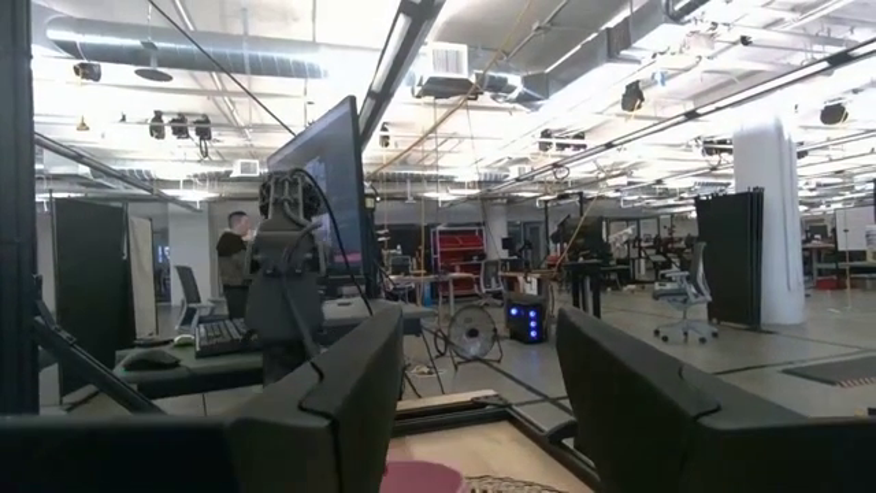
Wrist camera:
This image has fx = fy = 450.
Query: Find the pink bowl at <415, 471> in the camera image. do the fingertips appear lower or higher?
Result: In the camera image, the fingertips appear higher than the pink bowl at <415, 471>.
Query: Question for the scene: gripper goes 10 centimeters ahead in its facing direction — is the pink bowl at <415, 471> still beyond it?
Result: yes
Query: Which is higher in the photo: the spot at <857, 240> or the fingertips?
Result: The spot at <857, 240> is higher in the photo.
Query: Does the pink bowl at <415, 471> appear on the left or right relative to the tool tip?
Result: Left, no doubt.
